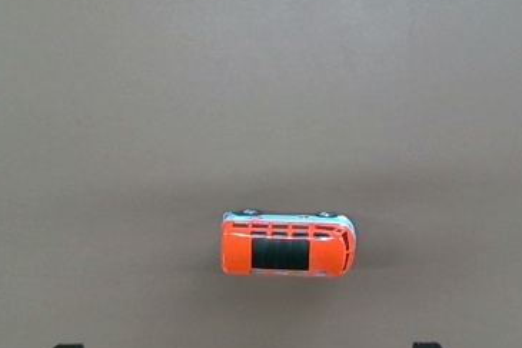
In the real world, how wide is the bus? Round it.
My estimate is 2 in.

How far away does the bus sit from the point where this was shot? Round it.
It's roughly 19 in from the lens.

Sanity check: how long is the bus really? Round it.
I make the bus about 5 in.

